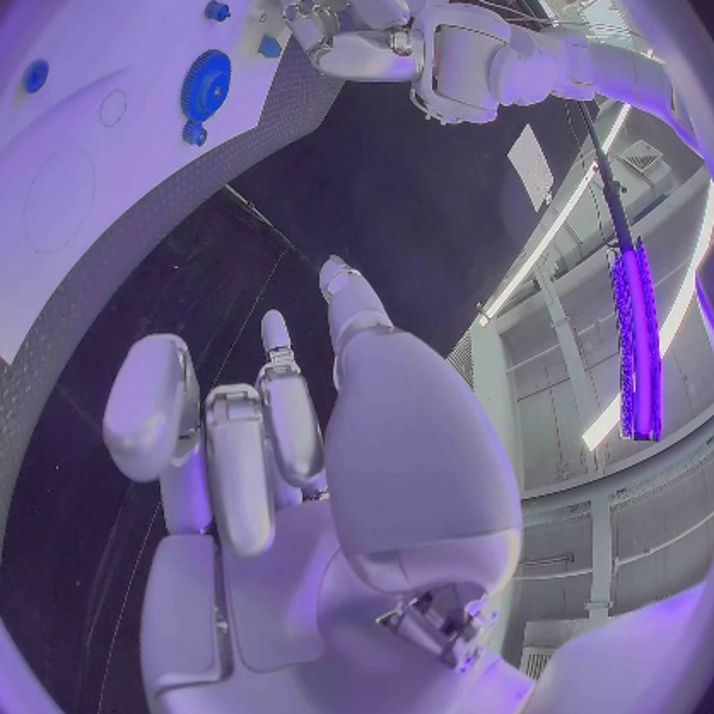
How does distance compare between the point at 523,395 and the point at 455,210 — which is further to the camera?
the point at 523,395

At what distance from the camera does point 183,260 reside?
1.940ft

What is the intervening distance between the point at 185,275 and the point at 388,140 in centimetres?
84.7

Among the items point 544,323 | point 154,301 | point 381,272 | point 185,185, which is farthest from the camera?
point 544,323

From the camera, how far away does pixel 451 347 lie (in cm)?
124.3

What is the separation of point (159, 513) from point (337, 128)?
1.213m

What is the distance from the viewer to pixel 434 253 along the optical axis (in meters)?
0.997

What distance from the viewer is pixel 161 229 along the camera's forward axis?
8.13 inches

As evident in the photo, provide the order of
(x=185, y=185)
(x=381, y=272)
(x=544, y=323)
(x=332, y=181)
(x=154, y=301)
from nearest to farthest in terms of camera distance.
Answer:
(x=185, y=185) < (x=154, y=301) < (x=332, y=181) < (x=381, y=272) < (x=544, y=323)

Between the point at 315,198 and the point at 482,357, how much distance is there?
6.869 ft

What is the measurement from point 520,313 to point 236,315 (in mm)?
3242

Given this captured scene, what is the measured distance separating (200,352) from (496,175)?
1333mm

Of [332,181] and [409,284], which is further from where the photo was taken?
[409,284]

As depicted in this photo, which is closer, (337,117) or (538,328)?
(337,117)

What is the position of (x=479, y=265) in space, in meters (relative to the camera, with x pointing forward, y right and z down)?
(1.036, 0.613, -0.364)

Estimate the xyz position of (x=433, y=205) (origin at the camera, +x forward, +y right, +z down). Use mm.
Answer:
(896, 335, -523)

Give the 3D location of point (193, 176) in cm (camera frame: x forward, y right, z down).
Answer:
(21.3, -20.4, -18.7)

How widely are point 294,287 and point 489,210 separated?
0.931 meters

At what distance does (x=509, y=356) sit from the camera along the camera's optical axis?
278.1 cm

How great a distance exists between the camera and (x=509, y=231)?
0.957m

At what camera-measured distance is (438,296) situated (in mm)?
1100

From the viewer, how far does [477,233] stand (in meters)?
0.960

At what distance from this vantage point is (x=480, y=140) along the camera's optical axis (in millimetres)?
765
